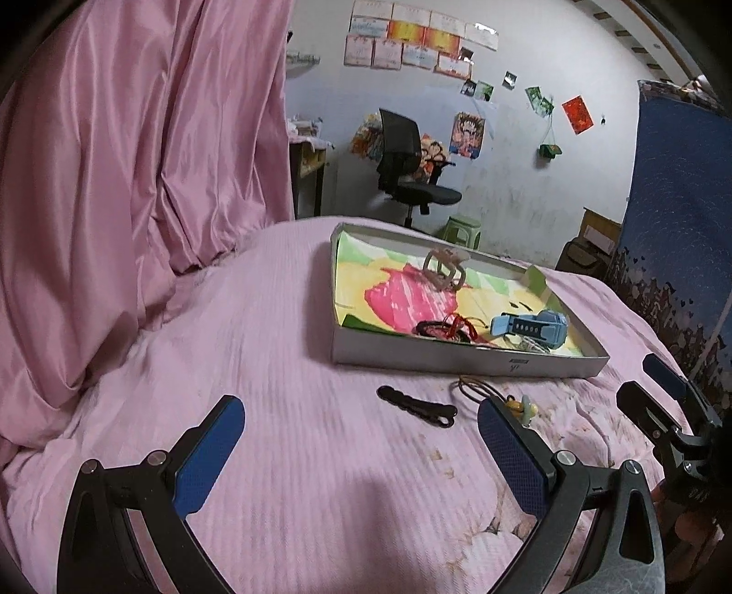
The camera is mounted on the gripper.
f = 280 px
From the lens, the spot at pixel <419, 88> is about 60in away.
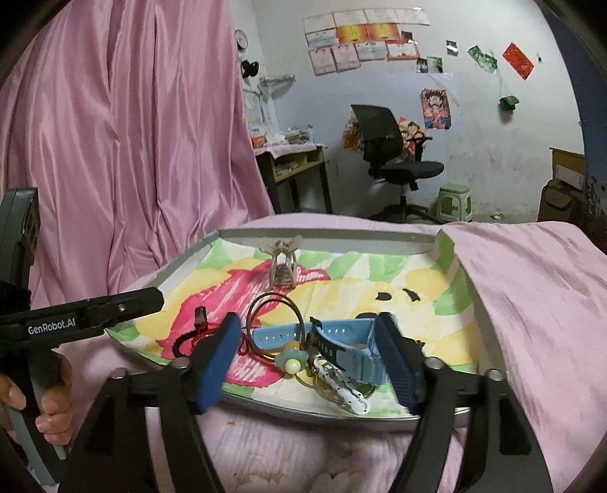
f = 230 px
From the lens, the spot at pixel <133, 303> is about 5in away.
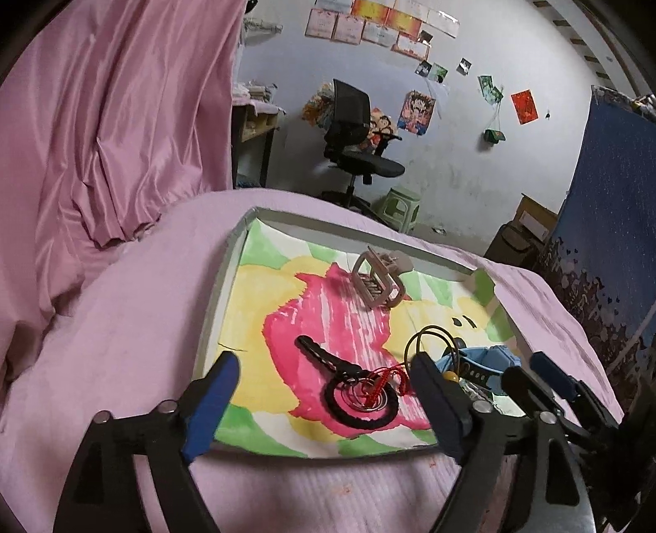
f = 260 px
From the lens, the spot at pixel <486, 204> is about 85in away.
